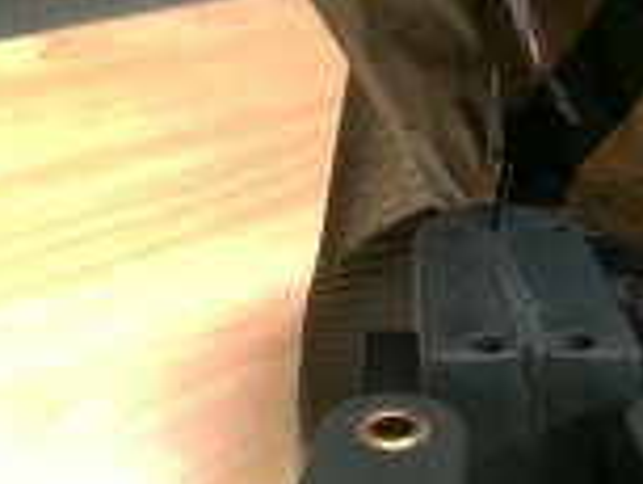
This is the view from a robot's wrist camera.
Give the depth of the surface at (523, 393) relative to the camera. [mm] Leave out the unit. 79
How much distance lies between the surface at (548, 220) and the surface at (94, 309), point to point, in mm? Leave out the unit. 241
Which sits further from the lens, the surface at (548, 220) or the surface at (287, 199)? surface at (287, 199)
Find the distance between the surface at (275, 296) and the camera. [mm] Leave out the unit. 342
I need to know if the surface at (531, 452) is closer than 40 mm to the camera. No
What's the distance to the surface at (552, 351) from the camera position, in mm? Leave out the unit. 79
The surface at (287, 199) is how far from the surface at (275, 296), in mm? Leave out the unit. 49
What's the distance to the surface at (94, 309) from the camera position, in mm? Leave out the unit. 324
